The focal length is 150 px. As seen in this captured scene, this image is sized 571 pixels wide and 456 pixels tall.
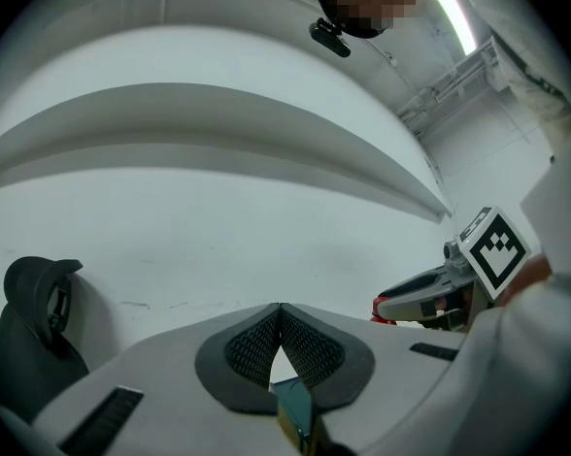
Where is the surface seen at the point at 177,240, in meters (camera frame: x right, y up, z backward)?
(-0.245, -0.027, -0.285)

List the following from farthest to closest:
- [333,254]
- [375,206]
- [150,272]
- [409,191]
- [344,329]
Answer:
[409,191], [375,206], [333,254], [150,272], [344,329]

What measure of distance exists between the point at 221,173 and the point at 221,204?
0.10m

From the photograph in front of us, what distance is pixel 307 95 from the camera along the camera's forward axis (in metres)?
0.39

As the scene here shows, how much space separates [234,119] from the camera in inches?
14.23

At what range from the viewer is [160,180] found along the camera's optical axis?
29.7 centimetres

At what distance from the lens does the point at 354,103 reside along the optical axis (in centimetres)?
60.5

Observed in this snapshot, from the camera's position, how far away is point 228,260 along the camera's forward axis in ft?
1.06

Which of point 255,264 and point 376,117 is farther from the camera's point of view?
point 376,117

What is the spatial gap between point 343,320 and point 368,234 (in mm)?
589

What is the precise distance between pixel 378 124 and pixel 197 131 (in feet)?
2.89

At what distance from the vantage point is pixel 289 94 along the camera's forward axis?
348mm

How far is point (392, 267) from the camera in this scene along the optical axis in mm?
596

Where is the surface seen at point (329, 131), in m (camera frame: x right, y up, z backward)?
(0.150, 0.326, -0.434)

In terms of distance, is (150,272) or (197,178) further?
(197,178)

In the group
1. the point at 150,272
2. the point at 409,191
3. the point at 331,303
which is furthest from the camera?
the point at 409,191

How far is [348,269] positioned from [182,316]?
0.49m

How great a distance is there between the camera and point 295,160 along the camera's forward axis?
0.51m

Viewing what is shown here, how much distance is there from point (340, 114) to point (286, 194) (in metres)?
0.38

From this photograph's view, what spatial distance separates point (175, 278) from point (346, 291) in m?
0.48

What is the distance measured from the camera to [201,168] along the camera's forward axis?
353 millimetres

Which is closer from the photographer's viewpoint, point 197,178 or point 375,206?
point 197,178

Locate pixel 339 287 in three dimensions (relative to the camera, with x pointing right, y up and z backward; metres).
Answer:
(0.172, -0.189, -0.432)
